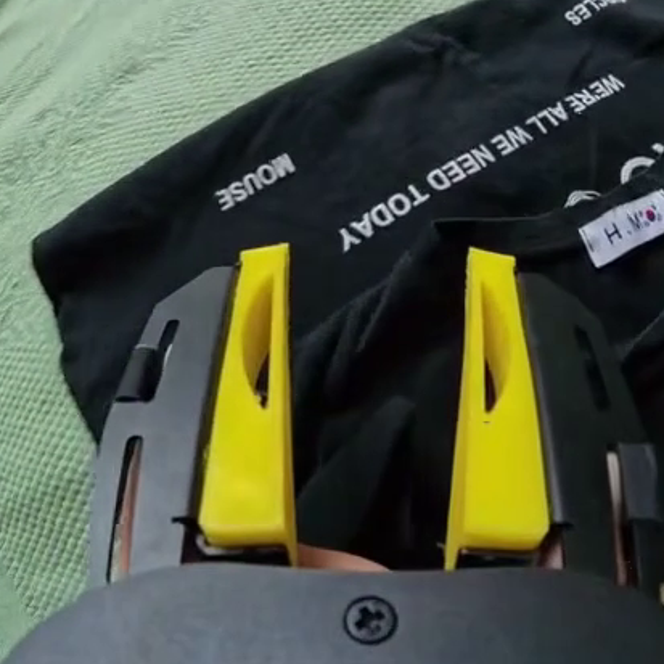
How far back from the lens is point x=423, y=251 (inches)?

Roughly 8.1in.

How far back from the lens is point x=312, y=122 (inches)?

Roughly 9.4in.

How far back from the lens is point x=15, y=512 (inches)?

Roughly 9.8in.

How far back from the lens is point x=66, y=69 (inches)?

Roughly 13.1in.

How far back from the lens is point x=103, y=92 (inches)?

Roughly 12.0in.

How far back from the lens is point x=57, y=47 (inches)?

Roughly 13.9in.

